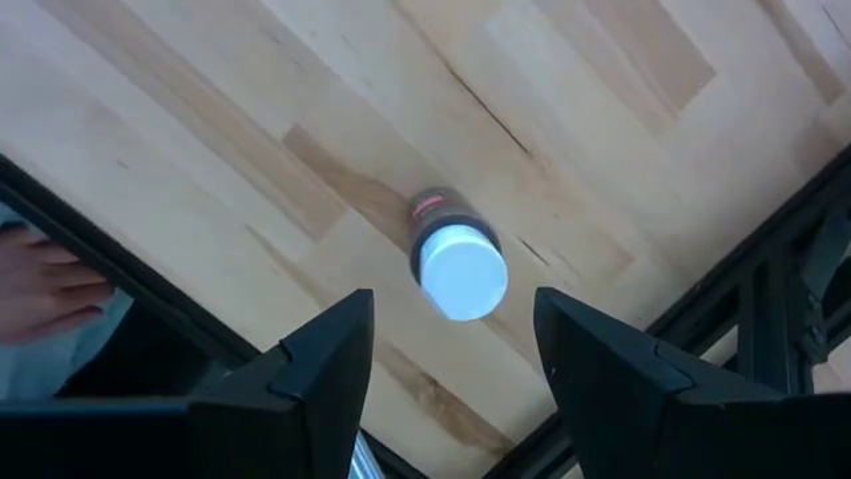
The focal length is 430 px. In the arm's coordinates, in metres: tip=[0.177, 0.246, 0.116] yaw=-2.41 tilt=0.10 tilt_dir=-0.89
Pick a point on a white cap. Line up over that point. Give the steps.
White cap: pixel (462, 264)
Spot straight below the gripper: (456, 276)
Gap right in the picture ≈ 0.002 m
Gap up in the picture ≈ 0.004 m
Picture right, in the arm's axes = (cos(yaw), sin(yaw)) = (cos(-2.41), sin(-2.41)) = (-0.744, -0.668)
Picture up, in the arm's axes = (-sin(yaw), cos(yaw)) = (0.668, -0.744)
Move = gap right * picture right + gap up * picture up = 0.002 * (-0.744, -0.668) + 0.004 * (0.668, -0.744) = (0.001, -0.004) m
New position = tip + move = (0.177, 0.246) + (0.001, -0.004) = (0.178, 0.242) m
Length of the move = sqrt(0.001^2 + (-0.004)^2) = 0.004 m
Lined up before moving (within 0.02 m)? 0.004 < 0.02, so yes
